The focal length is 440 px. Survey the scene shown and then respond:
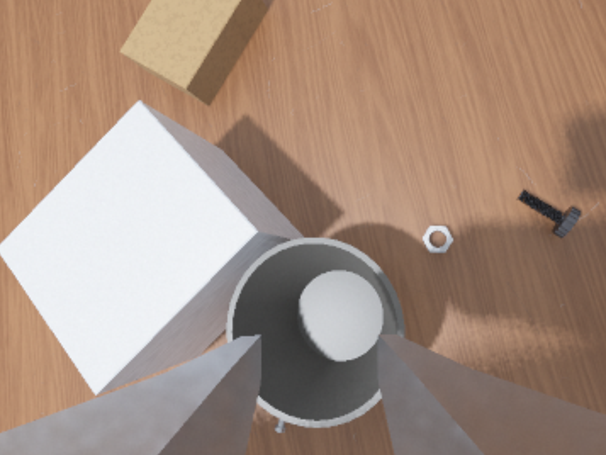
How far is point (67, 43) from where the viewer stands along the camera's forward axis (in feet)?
1.219

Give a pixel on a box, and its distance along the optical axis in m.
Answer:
[143,248], 0.219 m

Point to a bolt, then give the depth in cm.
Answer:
[552,213], 24.9 cm

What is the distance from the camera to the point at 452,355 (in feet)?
0.880

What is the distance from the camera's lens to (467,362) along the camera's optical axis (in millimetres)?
266

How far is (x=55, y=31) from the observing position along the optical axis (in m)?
0.376

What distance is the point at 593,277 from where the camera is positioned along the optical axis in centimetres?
25.1

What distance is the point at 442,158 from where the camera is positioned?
28.0 centimetres

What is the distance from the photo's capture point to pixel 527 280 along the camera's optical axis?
26.0cm

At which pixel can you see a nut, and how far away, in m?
[442, 230], 0.268 m

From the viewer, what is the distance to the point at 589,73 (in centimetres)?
26.0

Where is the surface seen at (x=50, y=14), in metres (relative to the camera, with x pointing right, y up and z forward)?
(-0.215, 0.184, 0.380)

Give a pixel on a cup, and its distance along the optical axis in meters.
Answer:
(316, 328), 0.288 meters

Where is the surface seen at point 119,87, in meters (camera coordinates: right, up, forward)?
(-0.144, 0.112, 0.353)
